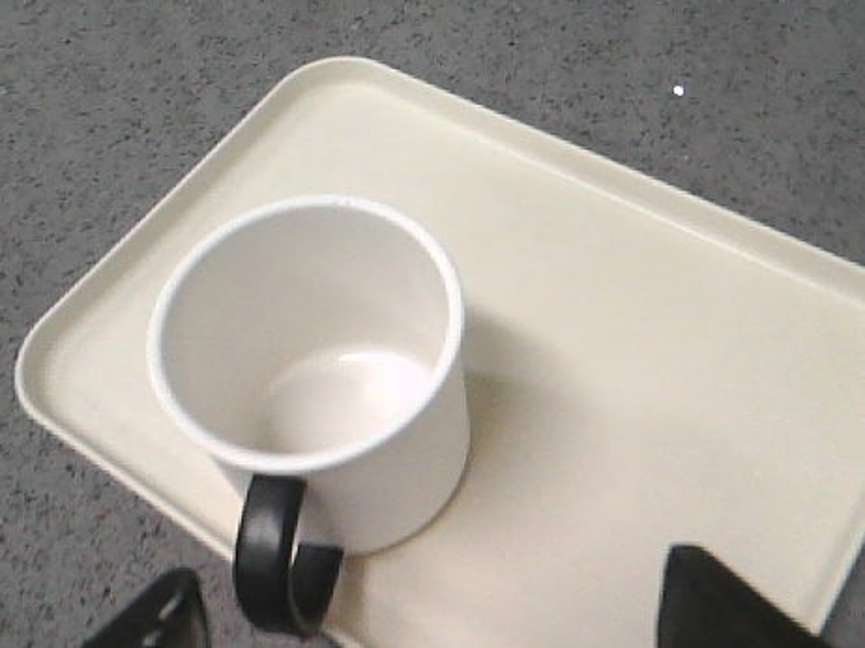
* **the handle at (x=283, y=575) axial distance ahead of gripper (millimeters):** 120
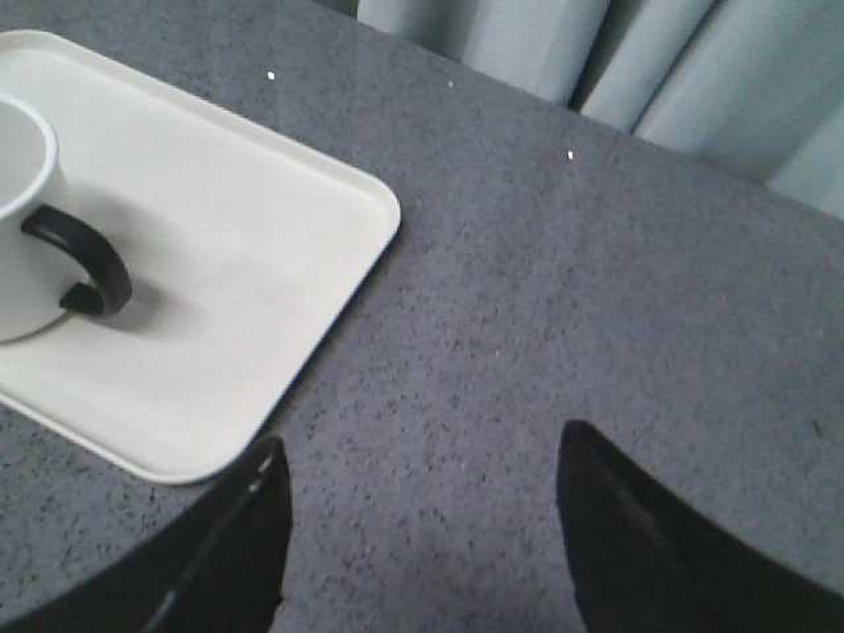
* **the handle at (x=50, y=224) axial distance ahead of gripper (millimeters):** 166
